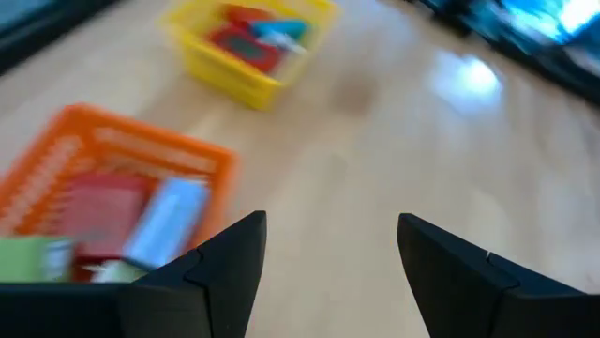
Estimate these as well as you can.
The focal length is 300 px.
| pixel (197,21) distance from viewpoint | 28cm. |
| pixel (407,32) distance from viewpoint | 45cm. |
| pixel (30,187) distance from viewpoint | 17cm. |
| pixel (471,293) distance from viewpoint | 7cm. |
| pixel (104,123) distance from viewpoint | 20cm. |
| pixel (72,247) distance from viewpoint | 17cm. |
